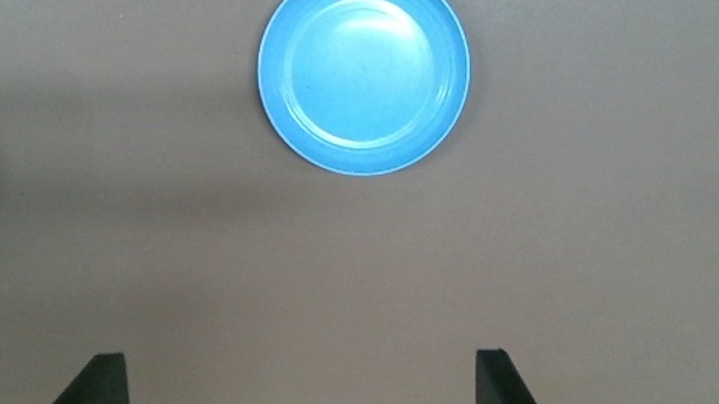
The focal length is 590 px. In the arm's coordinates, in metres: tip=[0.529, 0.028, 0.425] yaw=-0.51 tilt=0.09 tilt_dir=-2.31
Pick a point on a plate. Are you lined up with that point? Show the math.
Plate: at (363, 66)
Where the gripper would land: (334, 118)
Offset right in the picture ≈ 0.029 m
Offset up in the picture ≈ 0.049 m
Picture right, in the arm's axes = (cos(yaw), sin(yaw)) = (cos(-0.51), sin(-0.51)) = (0.873, -0.488)
Picture up, in the arm's axes = (-sin(yaw), cos(yaw)) = (0.488, 0.873)
Move = offset right * picture right + offset up * picture up = 0.029 * (0.873, -0.488) + 0.049 * (0.488, 0.873) = (0.049, 0.029) m
Target = tip + move = (0.529, 0.028) + (0.049, 0.029) = (0.578, 0.057) m
Distance to move = sqrt(0.049^2 + 0.029^2) = 0.057 m
Lined up (within 0.02 m)? 0.057 >= 0.02, so no
